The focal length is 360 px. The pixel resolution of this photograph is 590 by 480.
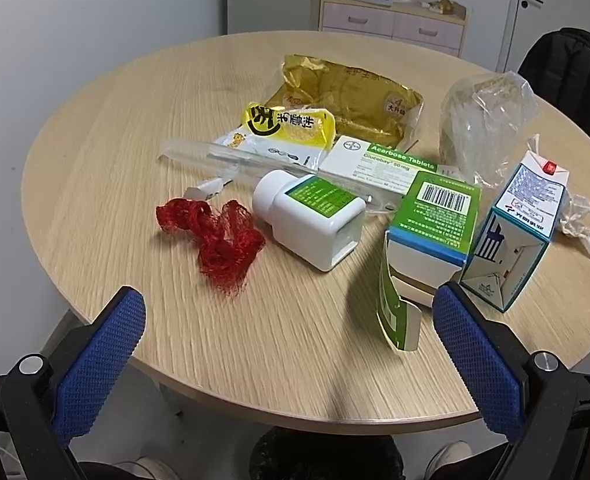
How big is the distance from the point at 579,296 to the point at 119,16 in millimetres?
1136

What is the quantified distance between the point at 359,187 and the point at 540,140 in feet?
1.071

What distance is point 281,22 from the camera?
131.6cm

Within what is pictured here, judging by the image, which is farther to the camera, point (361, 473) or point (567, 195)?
point (361, 473)

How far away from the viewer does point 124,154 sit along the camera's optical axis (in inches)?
12.20

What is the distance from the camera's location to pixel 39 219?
0.237m

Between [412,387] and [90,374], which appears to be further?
[412,387]

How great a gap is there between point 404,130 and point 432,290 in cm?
18.8

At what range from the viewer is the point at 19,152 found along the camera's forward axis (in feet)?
2.000

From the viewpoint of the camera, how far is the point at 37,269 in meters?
0.749

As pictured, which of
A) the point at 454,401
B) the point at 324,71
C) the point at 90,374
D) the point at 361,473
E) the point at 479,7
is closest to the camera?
the point at 90,374

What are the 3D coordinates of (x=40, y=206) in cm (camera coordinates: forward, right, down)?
(24.7, -21.5, -2.1)

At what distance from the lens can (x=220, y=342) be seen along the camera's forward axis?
18.3 centimetres

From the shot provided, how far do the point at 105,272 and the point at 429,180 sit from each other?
0.216m

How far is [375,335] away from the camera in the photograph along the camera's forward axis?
19.0cm

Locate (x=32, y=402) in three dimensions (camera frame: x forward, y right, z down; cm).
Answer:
(5.6, -5.5, 3.7)

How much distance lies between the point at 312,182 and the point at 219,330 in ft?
0.344

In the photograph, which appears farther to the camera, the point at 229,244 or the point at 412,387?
the point at 229,244

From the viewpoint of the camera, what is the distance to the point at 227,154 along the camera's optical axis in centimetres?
29.4

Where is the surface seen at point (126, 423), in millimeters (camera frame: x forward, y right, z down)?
(755, -418, 480)

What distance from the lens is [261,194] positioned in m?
0.226

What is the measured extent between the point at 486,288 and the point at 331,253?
0.099 meters

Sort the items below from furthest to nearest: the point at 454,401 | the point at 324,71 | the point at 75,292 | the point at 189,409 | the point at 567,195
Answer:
the point at 189,409, the point at 324,71, the point at 567,195, the point at 75,292, the point at 454,401
